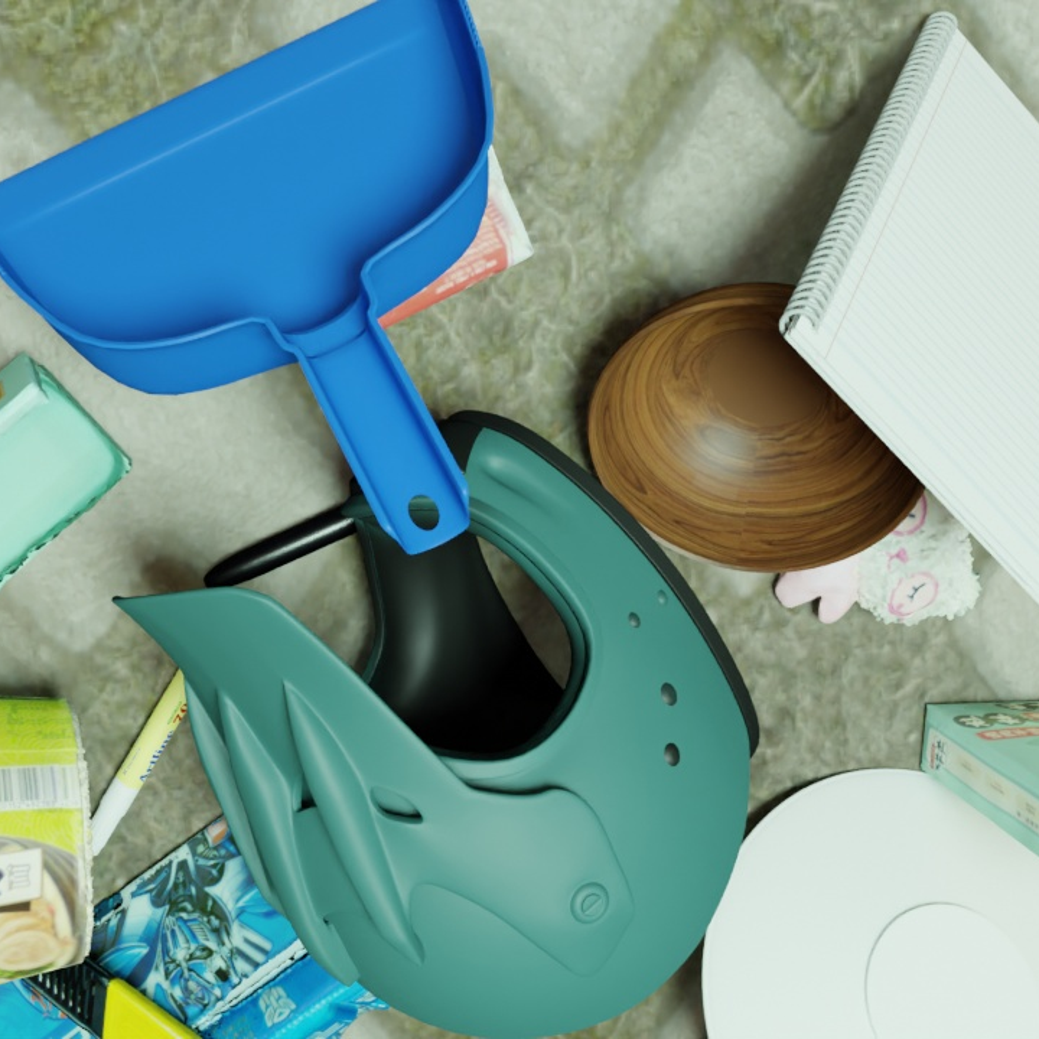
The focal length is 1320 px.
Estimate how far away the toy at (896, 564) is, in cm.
65.3
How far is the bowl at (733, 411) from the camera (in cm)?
60.7
